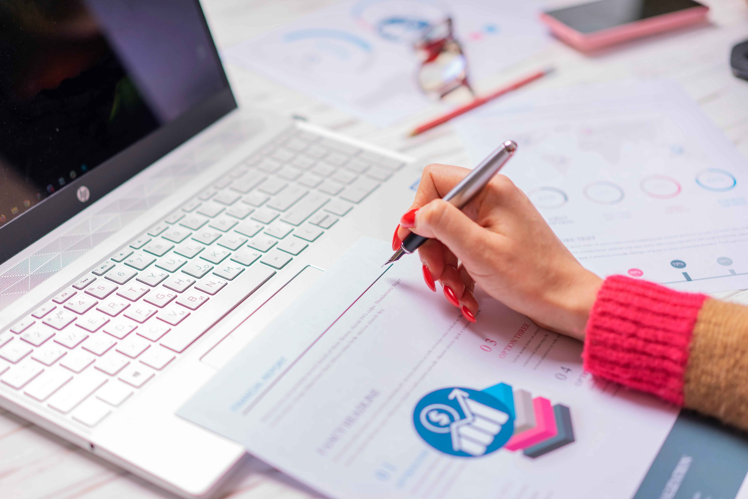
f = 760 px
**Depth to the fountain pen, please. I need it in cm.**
50.3 centimetres.

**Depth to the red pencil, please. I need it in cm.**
77.4 centimetres.

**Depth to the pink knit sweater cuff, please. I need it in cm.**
47.6 centimetres.

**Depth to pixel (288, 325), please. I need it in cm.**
51.5 centimetres.

